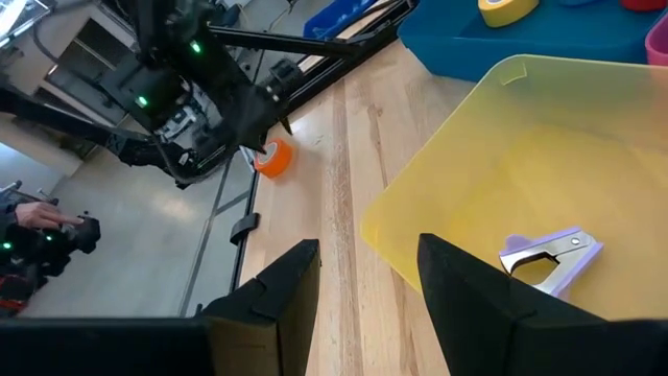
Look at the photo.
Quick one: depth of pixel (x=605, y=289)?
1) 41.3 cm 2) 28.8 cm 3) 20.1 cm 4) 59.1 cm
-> 3
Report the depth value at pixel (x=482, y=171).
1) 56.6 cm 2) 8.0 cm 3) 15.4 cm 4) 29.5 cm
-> 4
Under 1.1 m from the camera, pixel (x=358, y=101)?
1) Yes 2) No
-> 1
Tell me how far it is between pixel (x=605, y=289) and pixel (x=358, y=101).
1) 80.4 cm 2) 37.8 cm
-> 2
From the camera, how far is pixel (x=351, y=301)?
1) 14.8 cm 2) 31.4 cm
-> 2
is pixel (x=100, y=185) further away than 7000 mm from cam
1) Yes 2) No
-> 2
